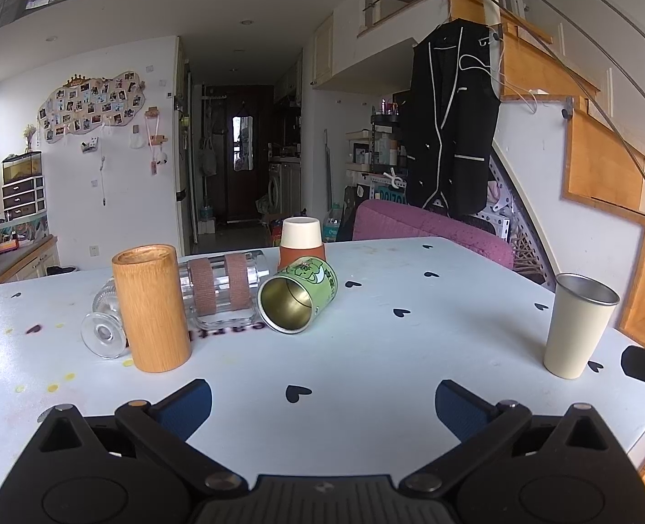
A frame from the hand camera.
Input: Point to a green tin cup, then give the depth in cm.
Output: [298, 296], 39.6 centimetres
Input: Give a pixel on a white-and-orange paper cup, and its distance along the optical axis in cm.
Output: [302, 243], 49.6 centimetres
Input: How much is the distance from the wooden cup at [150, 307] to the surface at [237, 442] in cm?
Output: 14.9 centimetres
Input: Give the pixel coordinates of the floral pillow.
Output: not in this picture
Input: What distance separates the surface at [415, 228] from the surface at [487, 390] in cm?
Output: 77.6 centimetres
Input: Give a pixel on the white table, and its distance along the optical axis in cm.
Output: [370, 336], 39.2 centimetres
